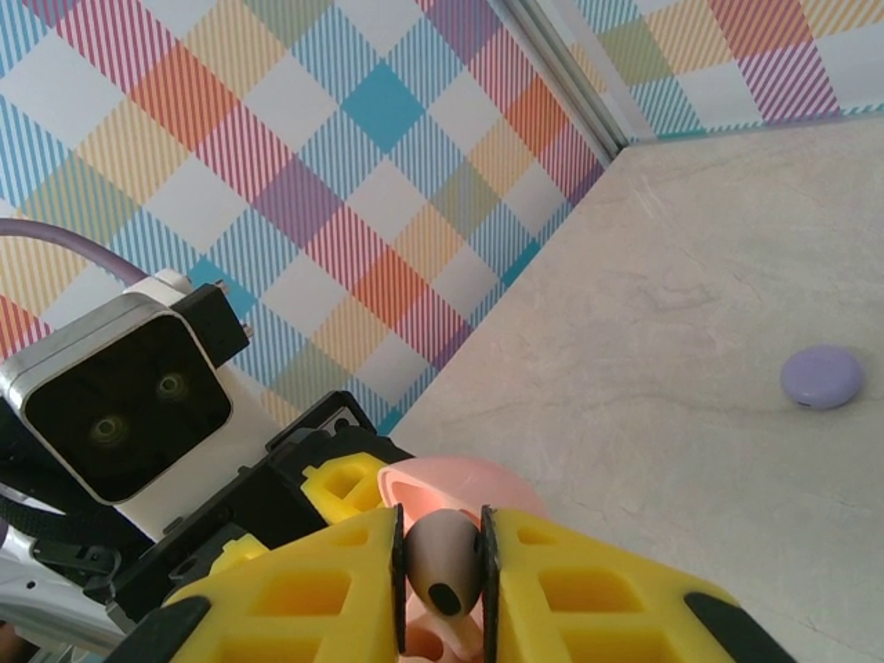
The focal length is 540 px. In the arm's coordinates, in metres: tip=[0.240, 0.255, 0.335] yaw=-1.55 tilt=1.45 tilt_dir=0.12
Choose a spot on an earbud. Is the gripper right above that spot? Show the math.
Earbud: pixel (444, 544)
Spot straight below the gripper: (444, 538)
Offset right in the image ≈ 0.004 m
Offset up in the image ≈ -0.006 m
Image right, in the arm's axes = (cos(yaw), sin(yaw)) = (cos(-1.55), sin(-1.55)) = (0.021, -1.000)
Image up, in the arm's axes = (-sin(yaw), cos(yaw)) = (1.000, 0.021)
Move = offset right × image right + offset up × image up = 0.004 × (0.021, -1.000) + (-0.006) × (1.000, 0.021) = (-0.006, -0.004) m
Target = tip + move = (0.240, 0.255) + (-0.006, -0.004) = (0.234, 0.251) m
Distance to move = √((-0.006)² + (-0.004)²) = 0.007 m
Lined up (within 0.02 m)? 0.007 < 0.02, so yes
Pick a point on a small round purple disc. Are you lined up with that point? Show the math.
Small round purple disc: pixel (821, 376)
Spot straight below the gripper: (444, 538)
Offset right in the image ≈ 0.106 m
Offset up in the image ≈ 0.242 m
Image right, in the arm's axes = (cos(yaw), sin(yaw)) = (cos(-1.55), sin(-1.55)) = (0.021, -1.000)
Image up, in the arm's axes = (-sin(yaw), cos(yaw)) = (1.000, 0.021)
Move = offset right × image right + offset up × image up = 0.106 × (0.021, -1.000) + 0.242 × (1.000, 0.021) = (0.244, -0.101) m
Target = tip + move = (0.240, 0.255) + (0.244, -0.101) = (0.484, 0.154) m
Distance to move = √(0.244² + (-0.101)²) = 0.264 m
Lined up (within 0.02 m)? 0.264 ≥ 0.02, so no
